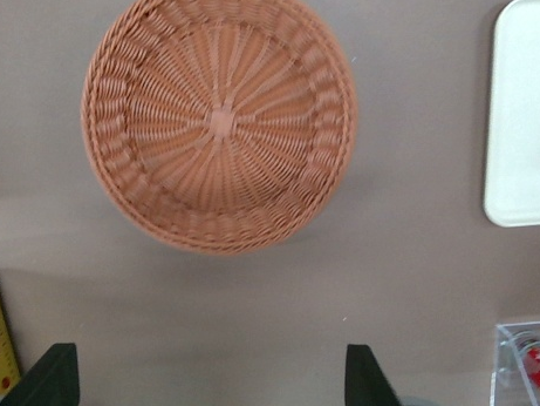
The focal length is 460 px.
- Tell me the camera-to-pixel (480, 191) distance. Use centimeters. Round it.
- I'd say 57 centimeters.
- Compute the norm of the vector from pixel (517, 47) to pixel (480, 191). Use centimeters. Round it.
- Close to 17 centimeters.
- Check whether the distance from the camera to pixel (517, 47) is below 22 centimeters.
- no
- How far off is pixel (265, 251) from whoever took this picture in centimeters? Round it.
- Close to 58 centimeters.
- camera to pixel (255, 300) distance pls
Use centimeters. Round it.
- Looks like 59 centimeters.
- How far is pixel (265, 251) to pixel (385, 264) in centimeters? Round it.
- About 16 centimeters, straight-line.
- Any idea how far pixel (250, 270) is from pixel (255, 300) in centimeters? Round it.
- About 4 centimeters apart.
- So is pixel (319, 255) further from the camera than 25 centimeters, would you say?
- yes
